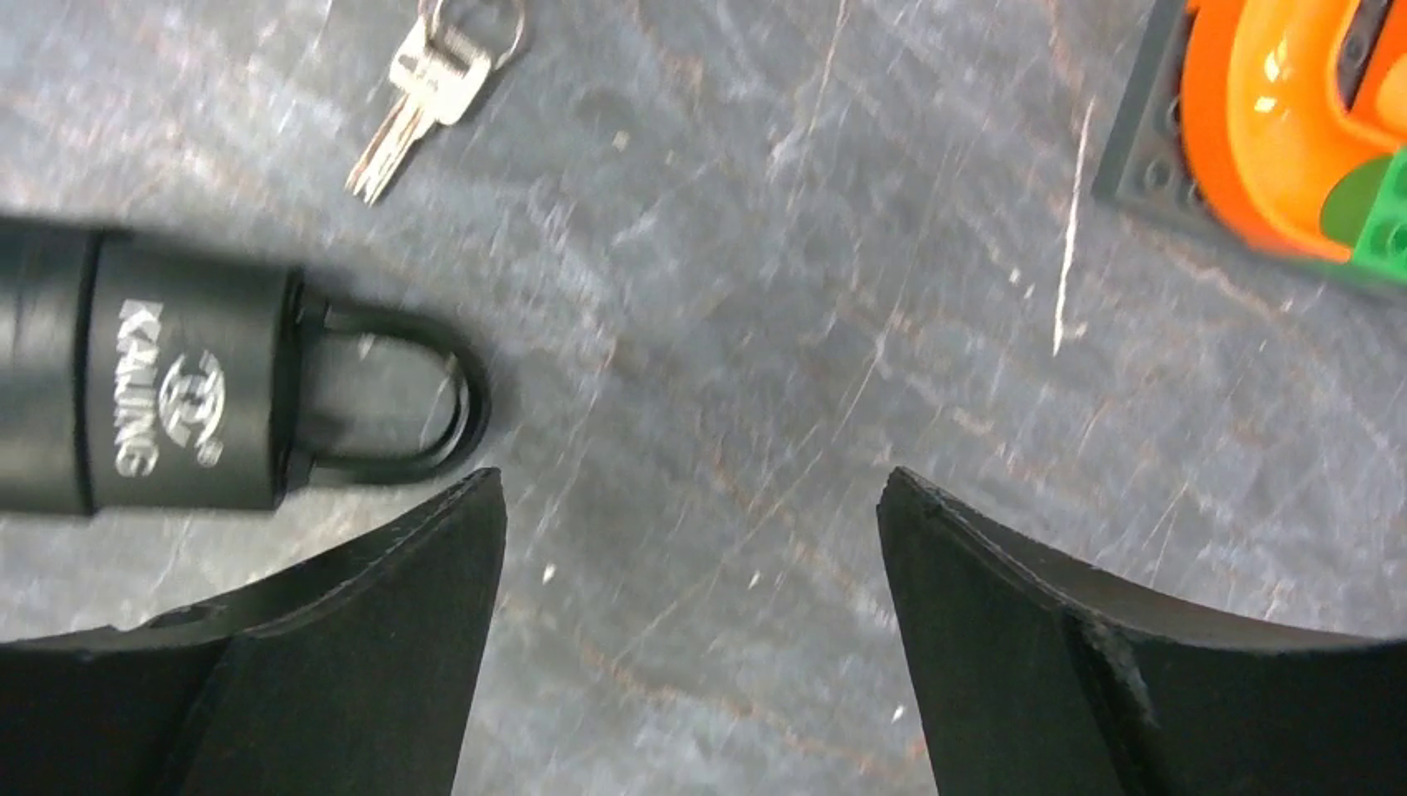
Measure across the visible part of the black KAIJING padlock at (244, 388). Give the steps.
Real span ≈ 4.9 cm
Endpoints: (244, 264), (244, 509)
Span in pixels = 509 - 264 = 245 px
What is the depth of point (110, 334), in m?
0.128
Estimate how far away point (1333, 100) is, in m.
0.180
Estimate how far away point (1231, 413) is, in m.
0.233
